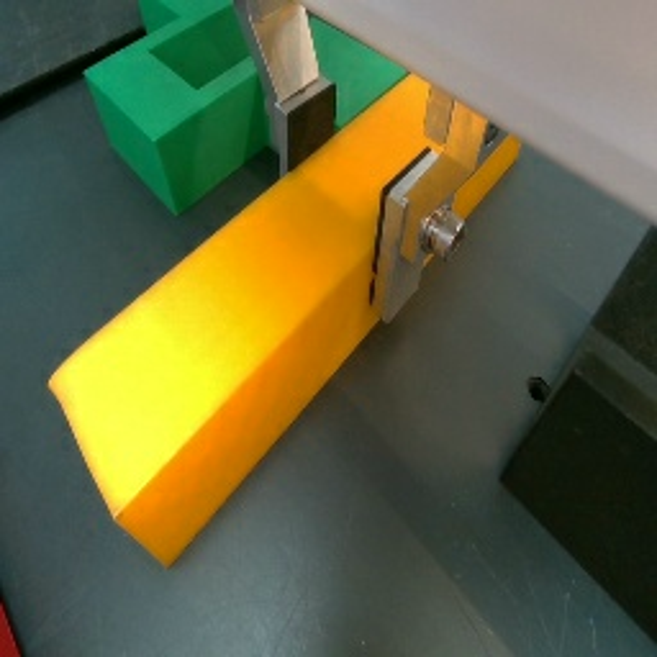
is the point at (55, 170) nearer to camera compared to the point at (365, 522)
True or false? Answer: False.
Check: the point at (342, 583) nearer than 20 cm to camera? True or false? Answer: True.
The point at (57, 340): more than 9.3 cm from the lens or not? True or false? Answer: True.
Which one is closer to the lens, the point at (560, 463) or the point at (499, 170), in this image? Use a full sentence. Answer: The nearer to the camera, of the point at (560, 463) and the point at (499, 170), is the point at (560, 463).
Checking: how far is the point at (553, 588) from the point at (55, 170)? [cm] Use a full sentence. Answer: The 3D distance between the point at (553, 588) and the point at (55, 170) comes to 24.1 cm.
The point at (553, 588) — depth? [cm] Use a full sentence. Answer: The camera sees the point at (553, 588) at a depth of 11.0 cm.
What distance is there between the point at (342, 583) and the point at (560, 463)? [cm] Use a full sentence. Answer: The Euclidean distance from the point at (342, 583) to the point at (560, 463) measures 6.2 cm.
